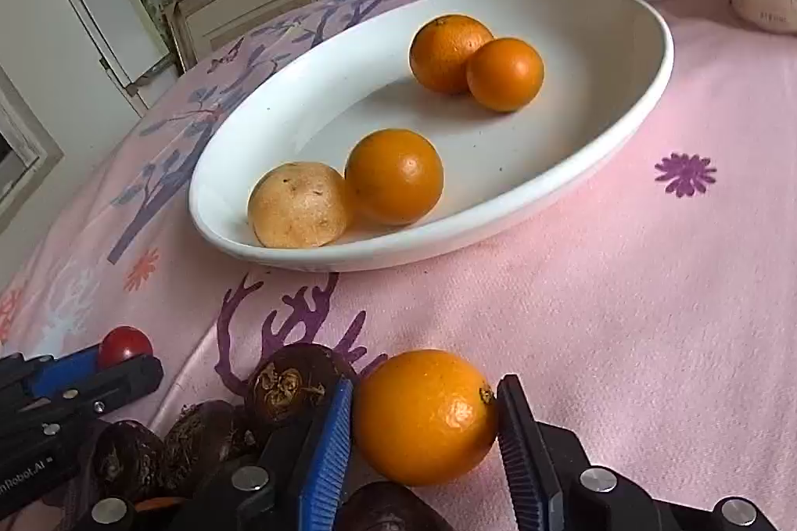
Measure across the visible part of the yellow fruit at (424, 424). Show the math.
Actual size ≈ 3.4 cm
Edges: (424, 349), (424, 484)
Apparent size = 484 − 349 = 135 px
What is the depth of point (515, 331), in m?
0.151
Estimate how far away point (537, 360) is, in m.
0.141
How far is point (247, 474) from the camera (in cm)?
7.6
